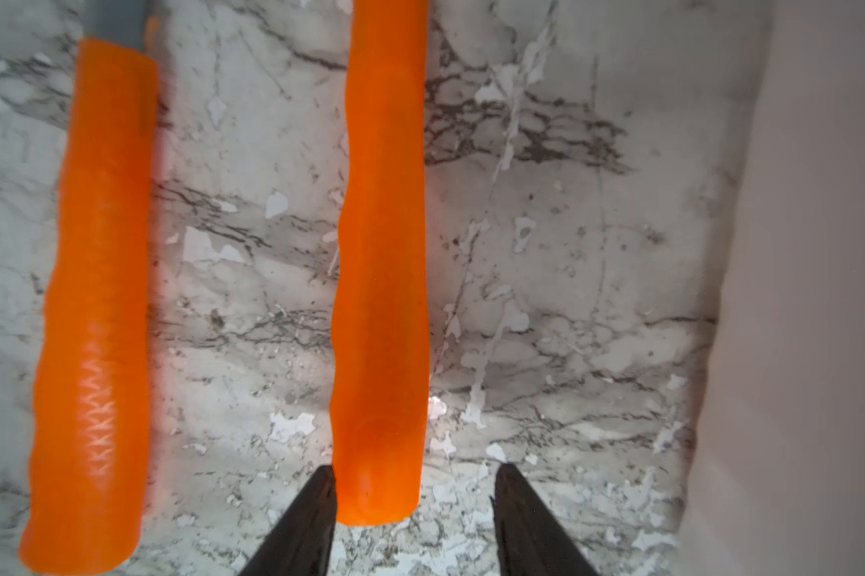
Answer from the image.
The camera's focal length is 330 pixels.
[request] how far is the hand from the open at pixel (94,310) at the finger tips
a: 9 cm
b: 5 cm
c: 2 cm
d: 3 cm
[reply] a
